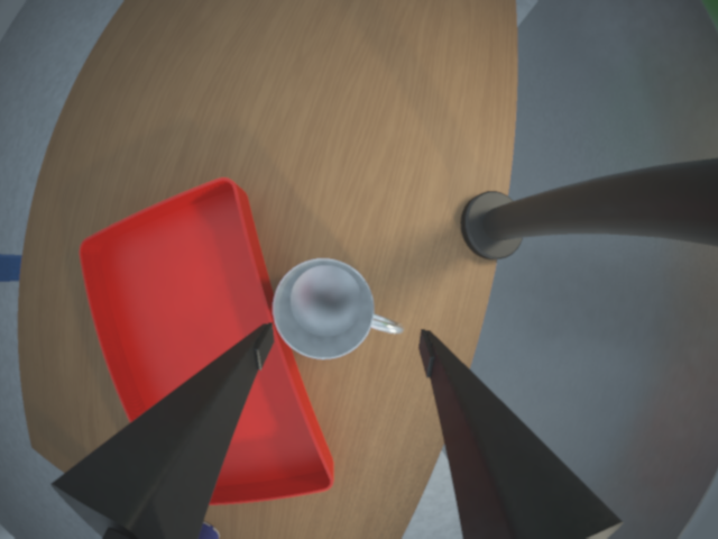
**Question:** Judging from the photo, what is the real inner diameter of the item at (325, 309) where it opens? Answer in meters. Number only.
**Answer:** 0.095

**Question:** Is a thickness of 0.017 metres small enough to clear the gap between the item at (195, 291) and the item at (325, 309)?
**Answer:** no

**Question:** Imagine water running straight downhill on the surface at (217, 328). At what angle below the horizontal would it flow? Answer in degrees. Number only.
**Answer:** 0

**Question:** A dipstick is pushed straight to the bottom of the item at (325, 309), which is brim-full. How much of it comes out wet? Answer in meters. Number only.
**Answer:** 0.078

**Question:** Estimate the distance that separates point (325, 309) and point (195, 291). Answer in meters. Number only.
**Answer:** 0.170

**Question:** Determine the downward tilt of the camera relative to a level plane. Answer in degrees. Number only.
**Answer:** 86

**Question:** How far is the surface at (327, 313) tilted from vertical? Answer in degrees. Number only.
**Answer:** 90

